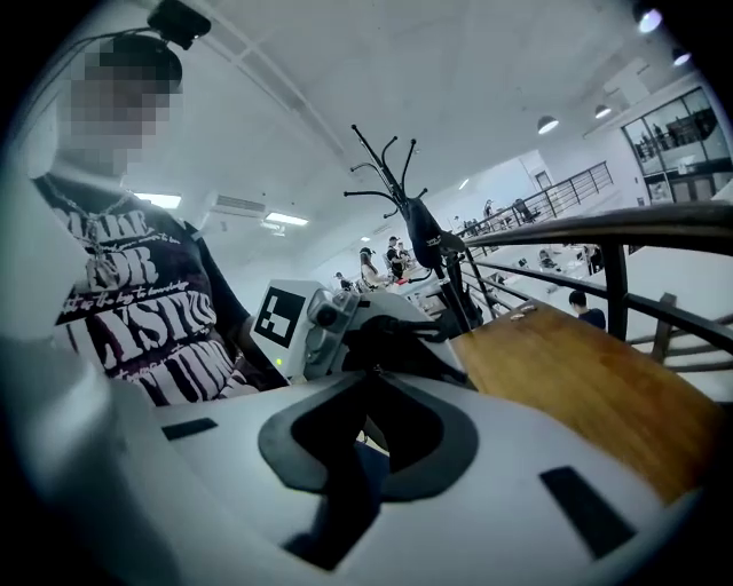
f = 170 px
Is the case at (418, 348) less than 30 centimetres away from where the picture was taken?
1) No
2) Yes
2)
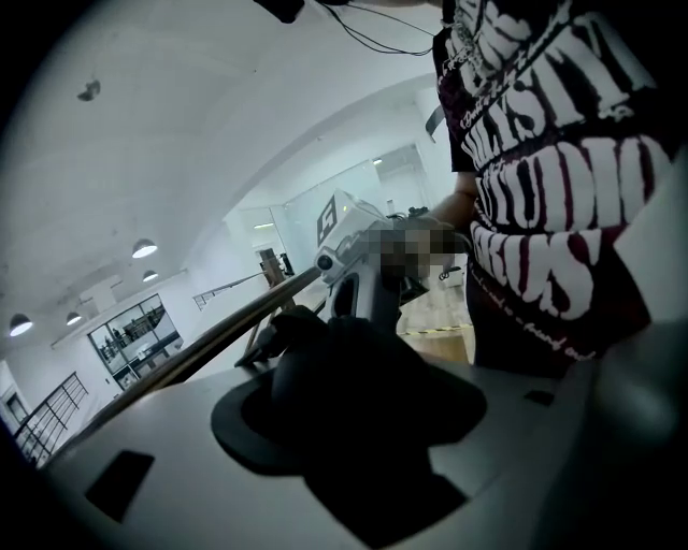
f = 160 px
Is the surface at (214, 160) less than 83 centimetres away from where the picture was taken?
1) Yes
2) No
2)
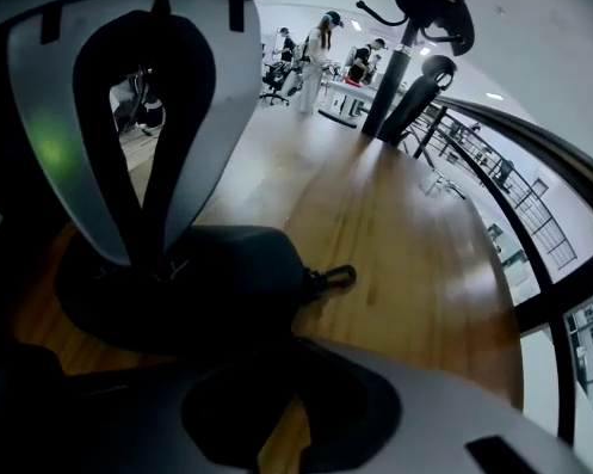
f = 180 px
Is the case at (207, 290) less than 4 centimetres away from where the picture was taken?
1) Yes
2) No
2)
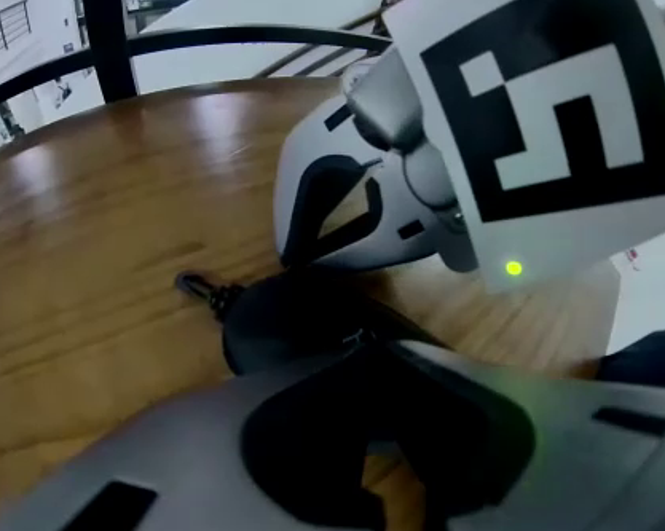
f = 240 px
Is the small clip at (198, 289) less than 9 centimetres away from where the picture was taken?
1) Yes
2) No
2)
